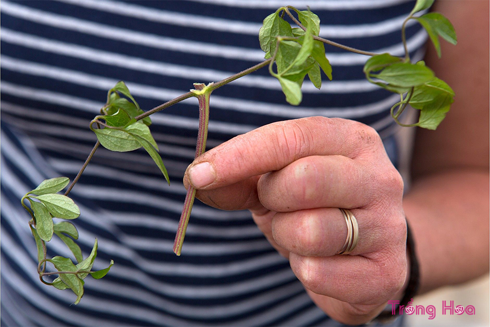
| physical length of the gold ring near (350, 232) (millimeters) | 19 |
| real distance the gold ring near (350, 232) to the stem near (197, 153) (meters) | 0.072 |
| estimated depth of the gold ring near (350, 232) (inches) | 9.4 |
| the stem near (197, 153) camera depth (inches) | 9.0 |
